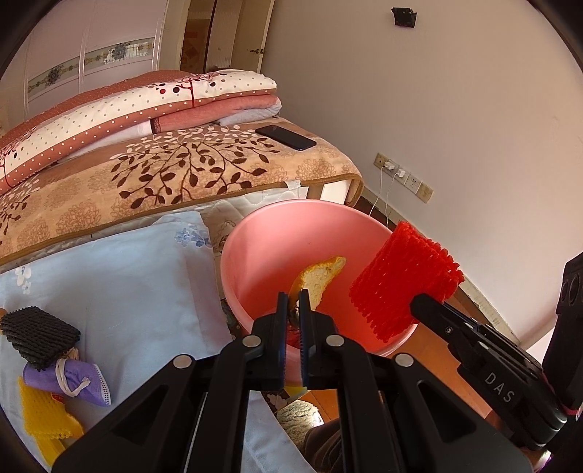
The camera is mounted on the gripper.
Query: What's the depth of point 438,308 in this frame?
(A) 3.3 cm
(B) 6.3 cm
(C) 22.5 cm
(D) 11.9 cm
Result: D
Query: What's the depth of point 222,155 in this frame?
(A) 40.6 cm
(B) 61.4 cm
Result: A
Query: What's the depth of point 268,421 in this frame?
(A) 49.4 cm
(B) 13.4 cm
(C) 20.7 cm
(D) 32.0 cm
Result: B
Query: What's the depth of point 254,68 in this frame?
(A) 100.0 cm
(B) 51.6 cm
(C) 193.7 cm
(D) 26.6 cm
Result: C
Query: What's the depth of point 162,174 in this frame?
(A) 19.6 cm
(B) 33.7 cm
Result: B
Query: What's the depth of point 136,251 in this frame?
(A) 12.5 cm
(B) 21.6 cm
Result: B
